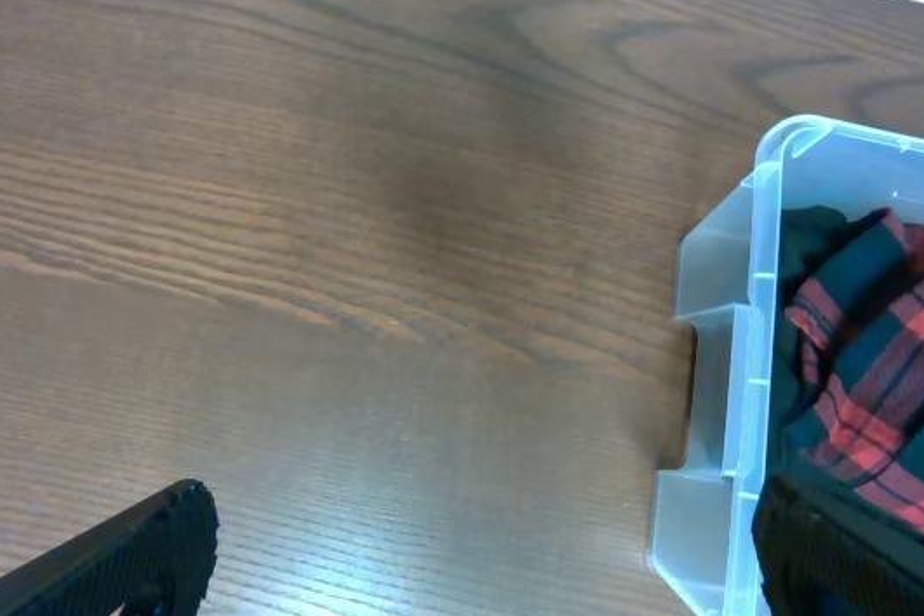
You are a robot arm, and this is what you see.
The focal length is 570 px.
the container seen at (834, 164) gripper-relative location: right: 19.6 cm, then up: 0.9 cm, then forward: 23.6 cm
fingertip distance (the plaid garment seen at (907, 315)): 30.8 cm
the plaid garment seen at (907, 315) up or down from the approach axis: down
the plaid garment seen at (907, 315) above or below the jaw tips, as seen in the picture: above
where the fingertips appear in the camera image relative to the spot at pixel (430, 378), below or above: below
